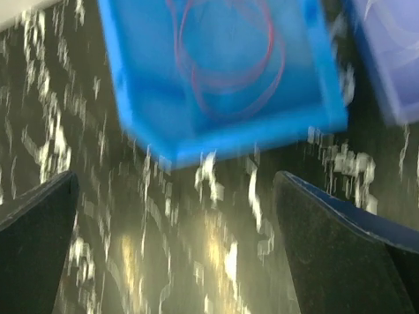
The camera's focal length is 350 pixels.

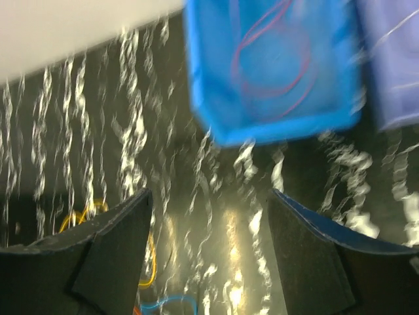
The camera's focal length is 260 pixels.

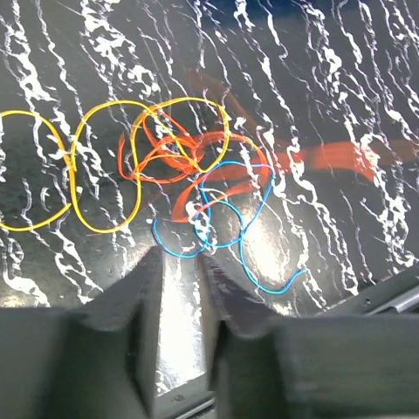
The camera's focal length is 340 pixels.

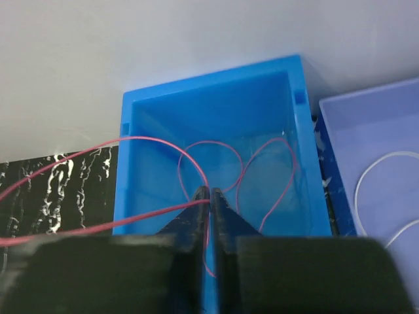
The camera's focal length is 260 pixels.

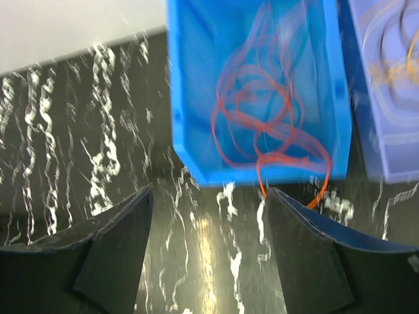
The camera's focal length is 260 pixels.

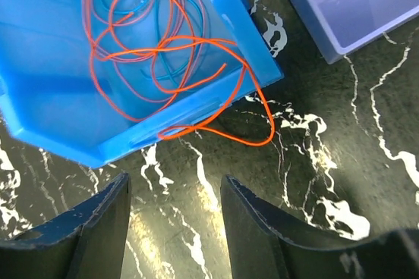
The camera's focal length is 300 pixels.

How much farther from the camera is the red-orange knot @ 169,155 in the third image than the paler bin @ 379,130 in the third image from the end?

18.1 centimeters

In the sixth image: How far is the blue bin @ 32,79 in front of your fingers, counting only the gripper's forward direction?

7.9 centimeters

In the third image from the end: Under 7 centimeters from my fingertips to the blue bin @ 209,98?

nope

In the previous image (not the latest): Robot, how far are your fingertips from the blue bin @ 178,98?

12.4 centimeters

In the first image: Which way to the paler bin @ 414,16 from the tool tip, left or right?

right

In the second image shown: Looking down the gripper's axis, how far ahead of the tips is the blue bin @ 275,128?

12.8 centimeters

